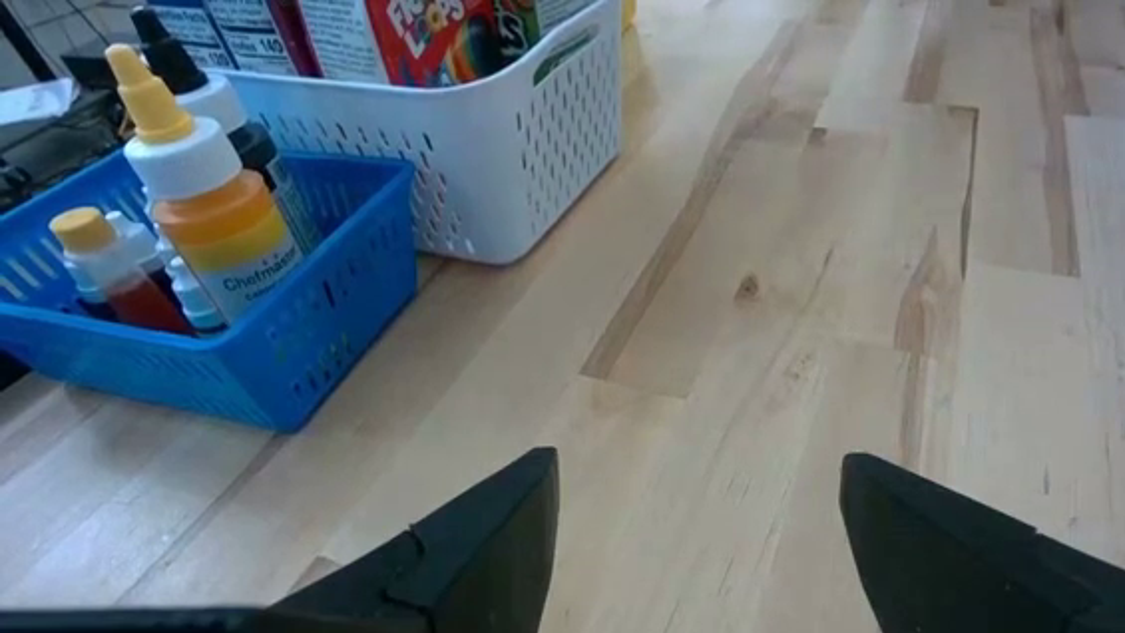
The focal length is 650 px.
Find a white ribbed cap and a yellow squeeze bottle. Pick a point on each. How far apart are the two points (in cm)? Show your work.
White ribbed cap: at (184, 168), depth: about 19.2 cm
Yellow squeeze bottle: at (214, 211), depth: about 20.1 cm
Gap across the image: about 1.2 cm
Depth gap = 20.1 - 19.2 = 0.9 cm
Total distance = sqrt(gap across the image^2 + depth gap^2) = sqrt(1.2^2 + 0.9^2) = 1.5 cm
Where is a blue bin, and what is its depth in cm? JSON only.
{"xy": [253, 377], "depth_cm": 20.6}
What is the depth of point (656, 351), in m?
0.249
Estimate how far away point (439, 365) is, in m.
0.254
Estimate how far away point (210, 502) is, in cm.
21.5
